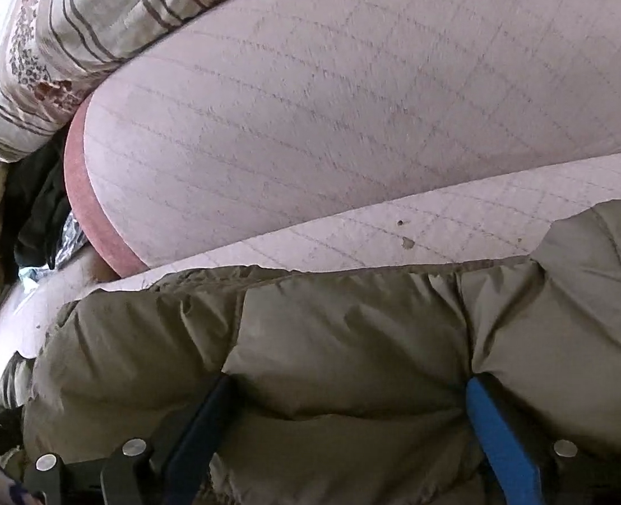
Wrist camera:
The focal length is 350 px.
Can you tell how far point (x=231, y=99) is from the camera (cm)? 26.1
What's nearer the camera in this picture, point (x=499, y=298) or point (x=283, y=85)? point (x=499, y=298)
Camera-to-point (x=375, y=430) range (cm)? 9.7
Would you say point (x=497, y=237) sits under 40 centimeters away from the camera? Yep.
